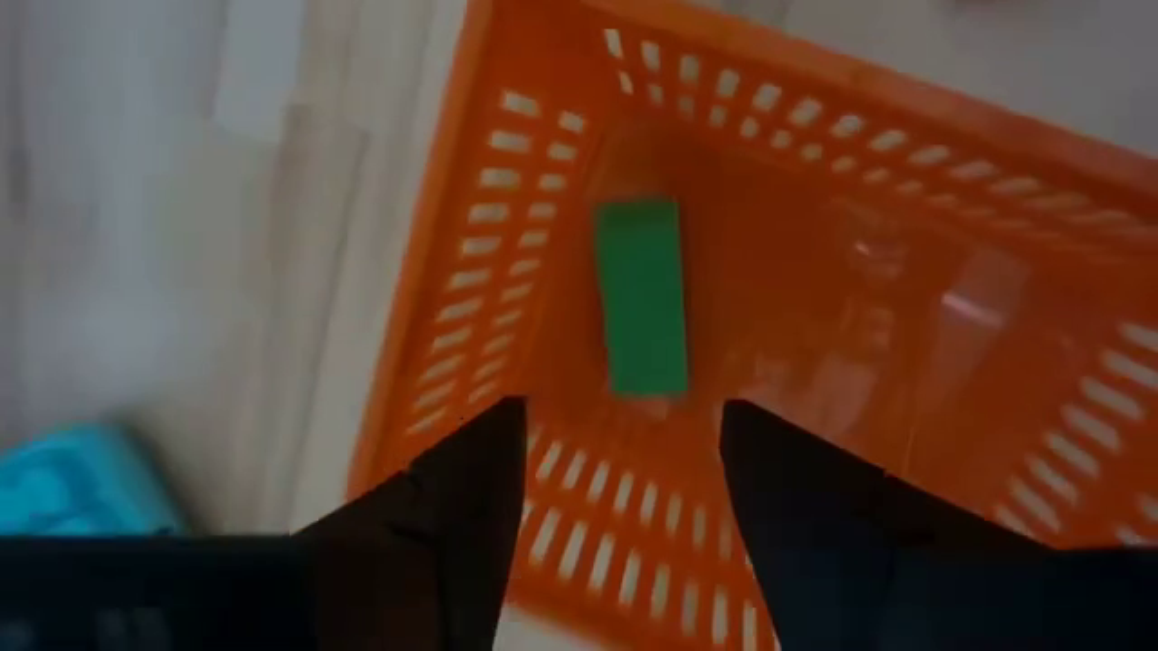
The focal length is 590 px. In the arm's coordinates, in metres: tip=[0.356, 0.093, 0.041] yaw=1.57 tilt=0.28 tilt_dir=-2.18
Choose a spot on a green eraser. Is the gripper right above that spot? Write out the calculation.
Green eraser: pixel (637, 225)
Spot straight below the gripper: (658, 380)
Error right in the picture ≈ -0.006 m
Error up in the picture ≈ 0.038 m
Picture right, in the arm's axes = (cos(yaw), sin(yaw)) = (cos(1.57), sin(1.57)) = (0.001, 1.000)
Picture up, in the arm's axes = (-sin(yaw), cos(yaw)) = (-1.000, 0.001)
Move = error right × picture right + error up × picture up = -0.006 × (0.001, 1.000) + 0.038 × (-1.000, 0.001) = (-0.038, -0.006) m
Target = tip + move = (0.356, 0.093) + (-0.038, -0.006) = (0.318, 0.087) m
Length of the move = √((-0.038)² + (-0.006)²) = 0.038 m
Lined up (within 0.02 m)? 0.038 ≥ 0.02, so no
